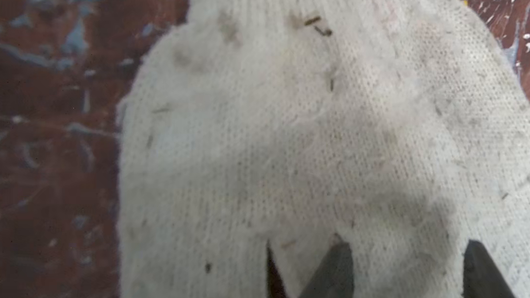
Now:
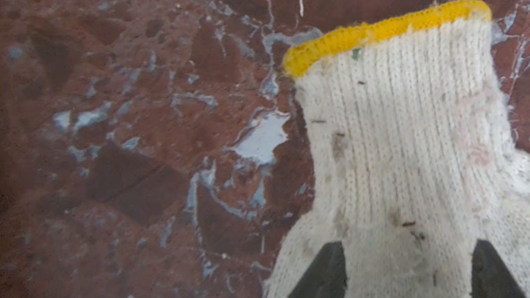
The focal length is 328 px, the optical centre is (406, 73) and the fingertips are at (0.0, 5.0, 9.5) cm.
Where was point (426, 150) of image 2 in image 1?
out of view
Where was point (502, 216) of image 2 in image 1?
[411, 32]
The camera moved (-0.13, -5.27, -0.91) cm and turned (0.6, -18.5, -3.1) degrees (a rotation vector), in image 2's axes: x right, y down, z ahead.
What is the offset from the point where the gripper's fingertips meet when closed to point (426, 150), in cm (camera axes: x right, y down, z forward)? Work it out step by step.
Match in image 1: out of view, so can't triangulate
Estimated depth ~ 11.0 cm
Right of the camera ~ 0.7 cm
Down from the camera ~ 2.4 cm
From the fingertips = (right, down, depth) - fingertips = (0.7, 2.4, 11.0) - (0.0, 5.0, 9.5) = (0.7, -2.6, 1.5) cm
Is that point where the fingertips would close? no
